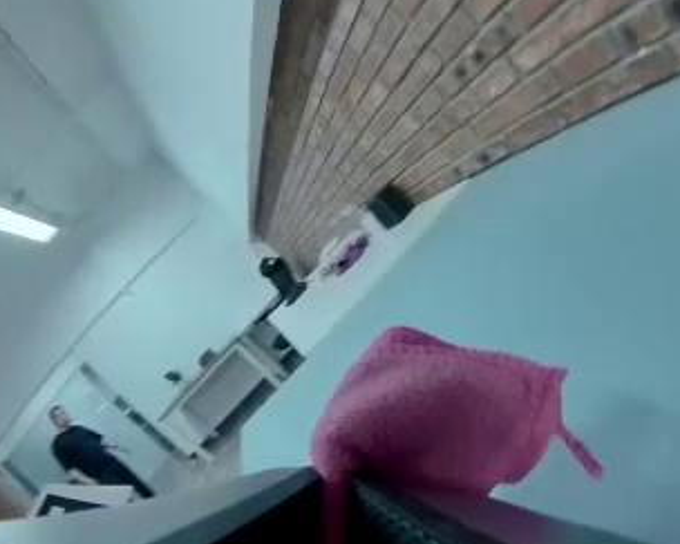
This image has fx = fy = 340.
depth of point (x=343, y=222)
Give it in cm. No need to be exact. 164 cm
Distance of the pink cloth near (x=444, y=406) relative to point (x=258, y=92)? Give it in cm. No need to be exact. 119 cm
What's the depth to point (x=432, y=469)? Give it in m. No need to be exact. 0.09 m
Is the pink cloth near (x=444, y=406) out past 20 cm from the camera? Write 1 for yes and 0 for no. 0
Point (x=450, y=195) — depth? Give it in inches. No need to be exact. 32 in
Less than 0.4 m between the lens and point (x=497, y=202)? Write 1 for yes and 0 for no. 0
